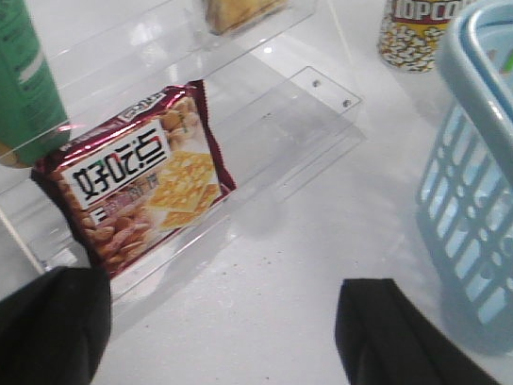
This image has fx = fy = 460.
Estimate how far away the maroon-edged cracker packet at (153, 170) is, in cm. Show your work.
Actual size ≈ 13.7 cm
Edge pixels: (68, 223), (212, 135)
Apparent size = √((212 − 68)² + (223 − 135)²) = 169 px
Depth = focal length × actual size / apparent size = 460 × 13.7 / 169 = 37.3 cm
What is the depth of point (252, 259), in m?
0.42
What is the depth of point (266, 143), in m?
0.50
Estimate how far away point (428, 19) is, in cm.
49.4
